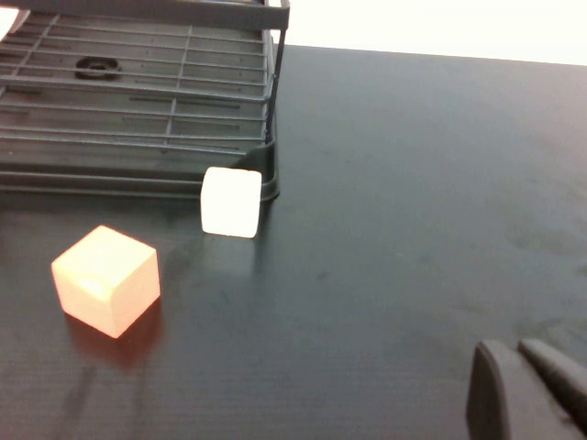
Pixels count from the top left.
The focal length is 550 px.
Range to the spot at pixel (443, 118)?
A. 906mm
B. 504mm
B.
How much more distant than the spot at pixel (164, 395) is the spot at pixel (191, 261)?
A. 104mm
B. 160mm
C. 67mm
C.
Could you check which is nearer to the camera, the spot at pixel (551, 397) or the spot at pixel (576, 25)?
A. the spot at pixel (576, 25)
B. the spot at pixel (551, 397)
B.
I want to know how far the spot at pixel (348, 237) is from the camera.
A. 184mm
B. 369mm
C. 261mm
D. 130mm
B.
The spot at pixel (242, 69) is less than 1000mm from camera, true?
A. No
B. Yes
B.
